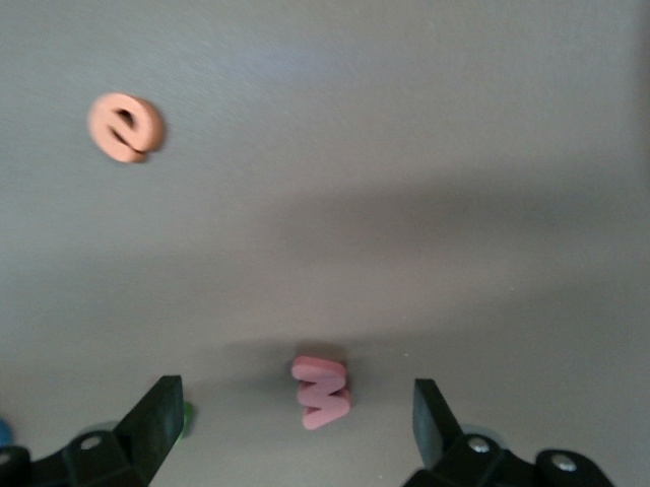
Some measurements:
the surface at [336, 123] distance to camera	0.161 m
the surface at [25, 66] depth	0.163 m
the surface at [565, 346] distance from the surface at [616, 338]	0.023 m
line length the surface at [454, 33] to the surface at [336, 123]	0.057 m
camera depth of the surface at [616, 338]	0.177 m
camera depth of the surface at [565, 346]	0.179 m
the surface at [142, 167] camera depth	0.170 m
